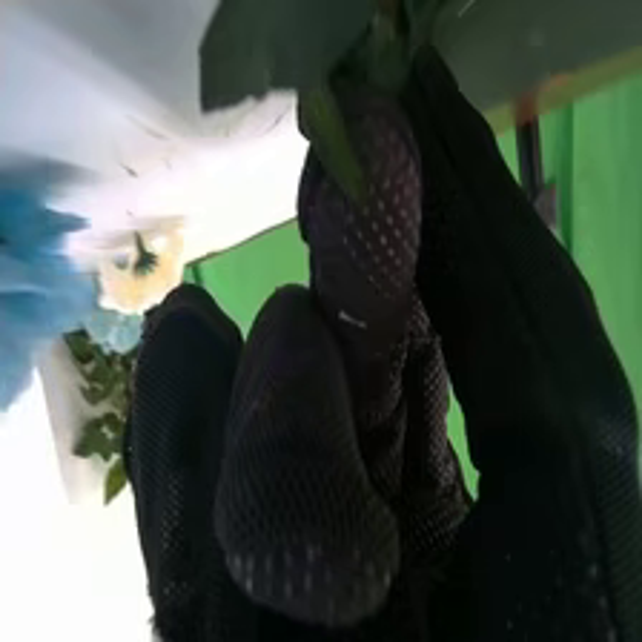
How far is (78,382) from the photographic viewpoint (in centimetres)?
254.2

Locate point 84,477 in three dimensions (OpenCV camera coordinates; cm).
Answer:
(-186.2, 69.3, 249.3)

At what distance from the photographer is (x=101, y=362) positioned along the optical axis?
8.406 ft

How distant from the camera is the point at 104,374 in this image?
8.433 ft

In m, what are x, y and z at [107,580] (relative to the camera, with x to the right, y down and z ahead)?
(-1.698, 1.154, 2.514)

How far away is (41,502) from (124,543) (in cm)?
58.6

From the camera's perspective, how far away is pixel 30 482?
2.370 m

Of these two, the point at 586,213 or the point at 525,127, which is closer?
the point at 525,127

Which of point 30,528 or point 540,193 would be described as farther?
point 30,528

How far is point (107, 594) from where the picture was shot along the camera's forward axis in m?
2.508

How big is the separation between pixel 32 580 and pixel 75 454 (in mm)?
576

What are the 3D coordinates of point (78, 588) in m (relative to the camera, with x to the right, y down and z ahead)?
(-1.864, 1.156, 2.438)

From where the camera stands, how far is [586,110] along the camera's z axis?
1.066 meters

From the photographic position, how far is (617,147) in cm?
107.0

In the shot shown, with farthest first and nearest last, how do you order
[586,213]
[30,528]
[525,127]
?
[30,528] → [586,213] → [525,127]

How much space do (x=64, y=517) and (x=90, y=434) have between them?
364 mm

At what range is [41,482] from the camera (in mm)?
2379

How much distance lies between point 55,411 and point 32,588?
76.8 cm

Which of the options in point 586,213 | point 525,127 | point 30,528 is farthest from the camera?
point 30,528

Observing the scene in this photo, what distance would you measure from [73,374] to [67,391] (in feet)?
0.263

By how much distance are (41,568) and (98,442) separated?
60.6cm

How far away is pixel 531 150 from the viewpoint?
1.138 ft
